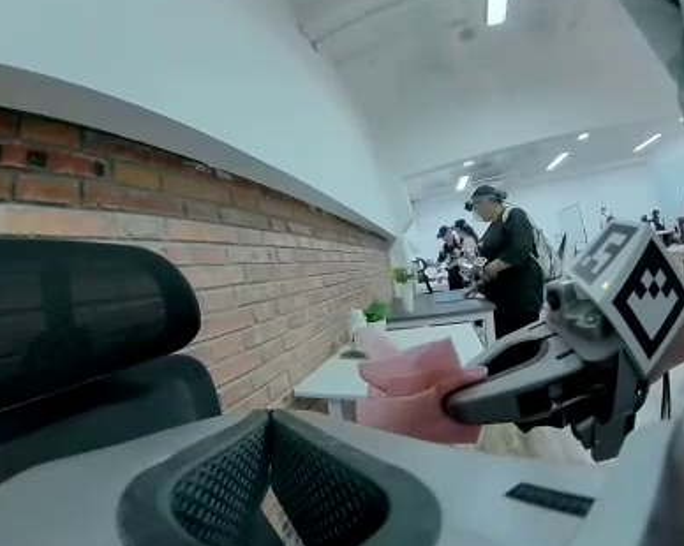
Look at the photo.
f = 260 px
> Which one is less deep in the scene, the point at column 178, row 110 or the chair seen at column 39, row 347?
the chair seen at column 39, row 347
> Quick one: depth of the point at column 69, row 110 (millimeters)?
approx. 267 mm
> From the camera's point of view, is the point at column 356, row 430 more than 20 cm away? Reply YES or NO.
NO
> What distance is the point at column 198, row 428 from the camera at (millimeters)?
approx. 76 mm
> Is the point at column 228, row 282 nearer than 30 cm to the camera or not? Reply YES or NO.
NO
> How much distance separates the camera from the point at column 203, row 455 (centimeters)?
approx. 6.1 cm
